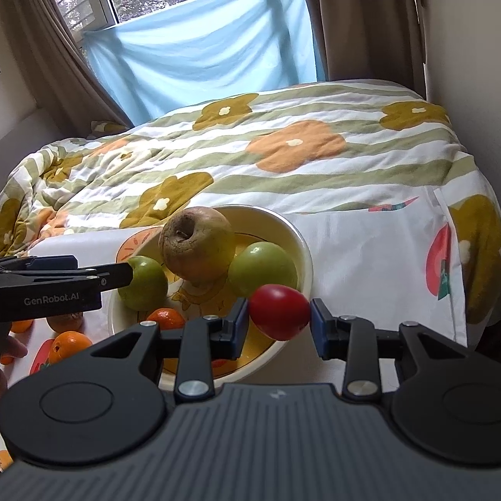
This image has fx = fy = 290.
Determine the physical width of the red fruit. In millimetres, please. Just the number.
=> 30
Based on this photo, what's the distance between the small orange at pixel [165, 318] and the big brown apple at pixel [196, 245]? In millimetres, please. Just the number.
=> 68
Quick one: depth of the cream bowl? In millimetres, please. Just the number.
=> 246
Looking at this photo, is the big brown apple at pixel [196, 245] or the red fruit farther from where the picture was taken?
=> big brown apple
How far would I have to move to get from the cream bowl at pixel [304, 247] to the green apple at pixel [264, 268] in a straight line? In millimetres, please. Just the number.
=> 46
